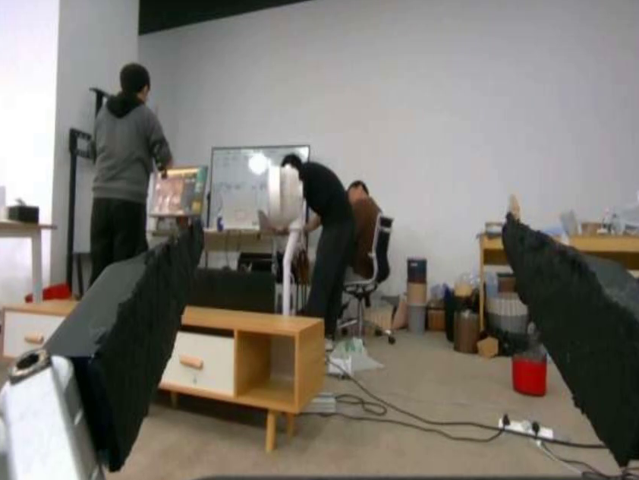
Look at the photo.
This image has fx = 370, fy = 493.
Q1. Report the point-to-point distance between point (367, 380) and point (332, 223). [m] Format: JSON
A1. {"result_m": 0.97}

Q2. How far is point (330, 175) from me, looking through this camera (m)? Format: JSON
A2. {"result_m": 3.02}

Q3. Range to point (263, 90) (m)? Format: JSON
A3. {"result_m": 4.96}

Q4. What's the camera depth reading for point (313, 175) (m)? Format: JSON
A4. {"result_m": 3.02}

